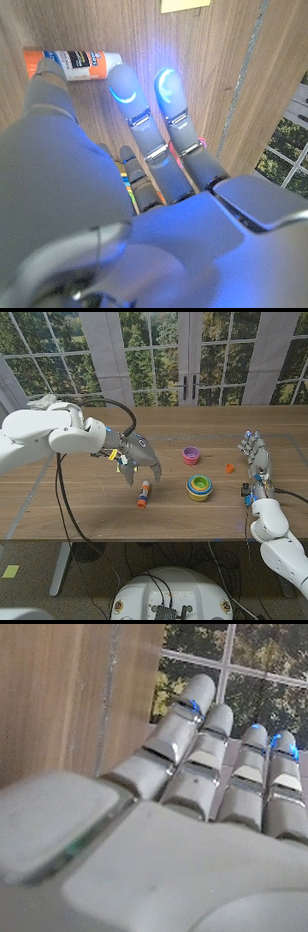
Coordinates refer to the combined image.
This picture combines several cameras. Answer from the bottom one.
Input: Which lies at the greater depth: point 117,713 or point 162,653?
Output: The farther one is point 162,653.
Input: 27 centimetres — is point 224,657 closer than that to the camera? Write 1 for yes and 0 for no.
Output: 0
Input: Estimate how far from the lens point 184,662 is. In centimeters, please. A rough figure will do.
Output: The depth is 60 centimetres.
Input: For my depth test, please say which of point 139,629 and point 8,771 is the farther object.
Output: It would be point 139,629.
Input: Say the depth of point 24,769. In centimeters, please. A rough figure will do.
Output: I'd estimate 25 centimetres.
